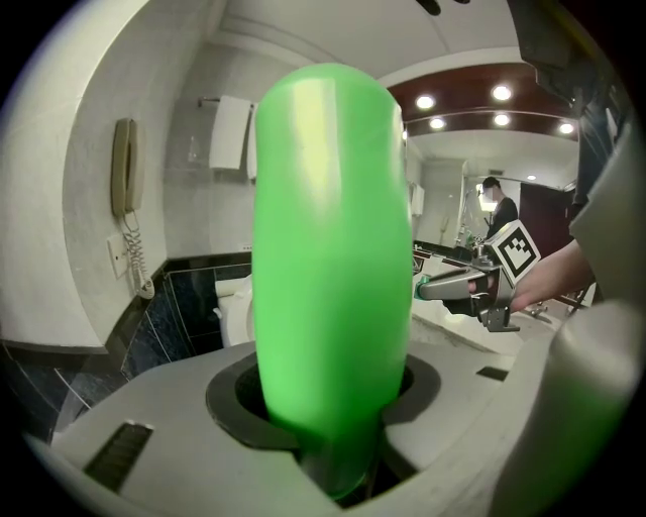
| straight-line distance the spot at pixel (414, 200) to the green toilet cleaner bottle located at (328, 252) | 2333 millimeters |
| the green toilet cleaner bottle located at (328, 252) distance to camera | 45 millimeters |
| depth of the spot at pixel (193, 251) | 604 millimeters |
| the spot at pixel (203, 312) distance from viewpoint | 681 millimeters |
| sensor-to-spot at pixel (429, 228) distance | 2107 millimeters |
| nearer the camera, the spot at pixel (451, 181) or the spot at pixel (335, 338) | The spot at pixel (335, 338) |
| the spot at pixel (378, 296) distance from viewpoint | 48 millimeters |
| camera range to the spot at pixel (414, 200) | 1843 millimeters |
